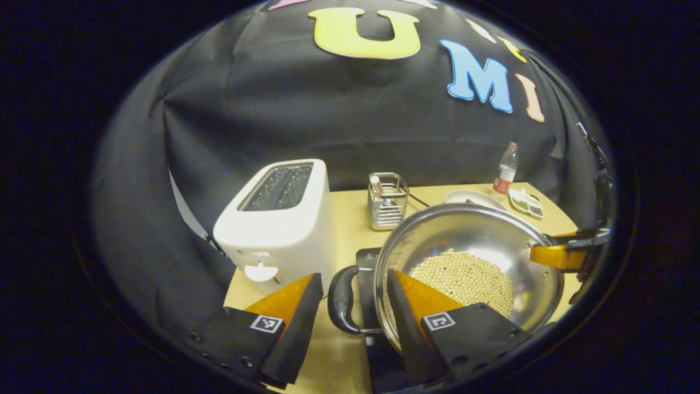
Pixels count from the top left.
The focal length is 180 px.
the surface at <458, 228> depth value (centimetres):
23.1
farther of the steel pot at <493, 235> and the surface at <491, 157>:
surface at <491, 157>
the surface at <275, 238> depth (from camera) (centimetres):
14.9
depth to the black induction cooktop at <365, 258> (centimetres):
26.3
the white toaster at <279, 219> observed depth (centimetres):
17.2
